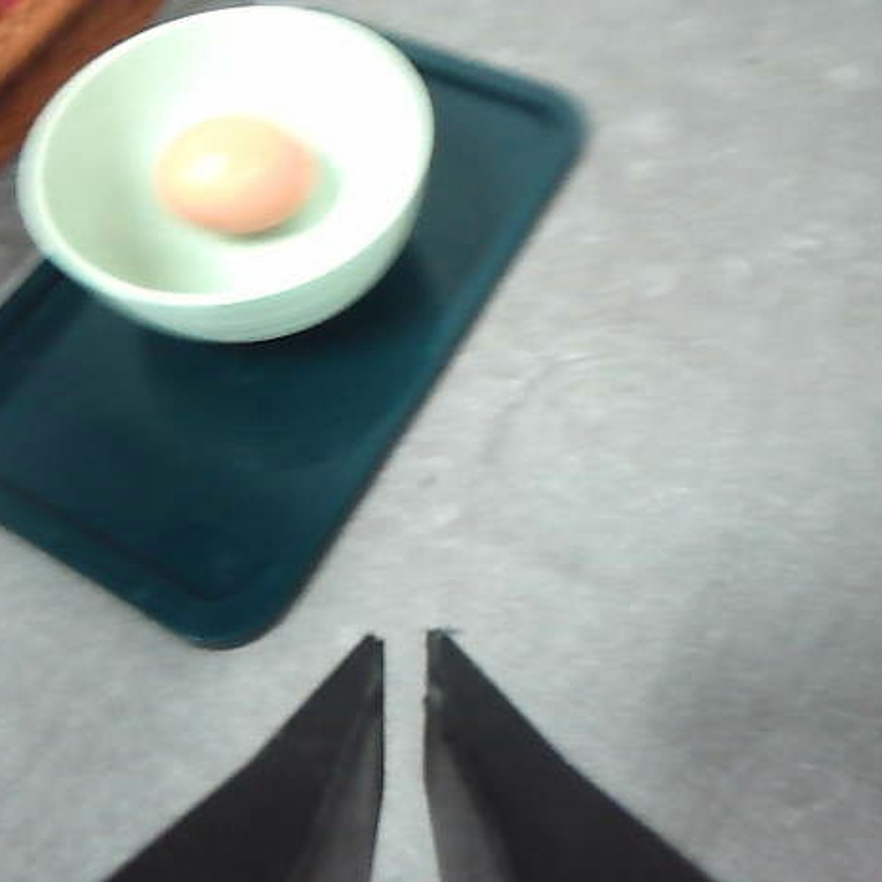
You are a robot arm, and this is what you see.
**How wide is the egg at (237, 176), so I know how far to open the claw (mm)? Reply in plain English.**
In reality, the egg at (237, 176) is 57 mm wide.

